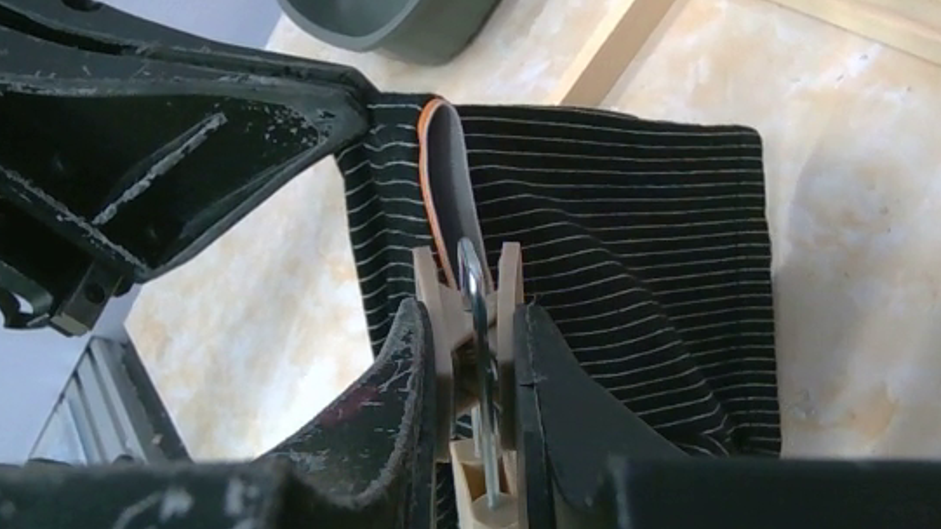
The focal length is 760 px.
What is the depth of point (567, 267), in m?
0.211
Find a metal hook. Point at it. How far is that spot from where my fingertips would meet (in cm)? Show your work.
Where the fingertips would meet: pixel (493, 318), depth ≈ 14.9 cm
Metal hook: pixel (468, 261), depth ≈ 16.1 cm
Ahead = object depth - fingertip depth = 16.1 - 14.9 = 1.2 cm
Right of the fingertips ≈ -0.6 cm
Down from the fingertips ≈ -1.0 cm
Total distance = sqrt(ahead^2 + right^2 + down^2) = sqrt(1.2^2 + (-0.6)^2 + (-1.0)^2) = 1.7 cm
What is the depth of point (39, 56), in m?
0.178
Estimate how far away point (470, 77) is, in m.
0.505
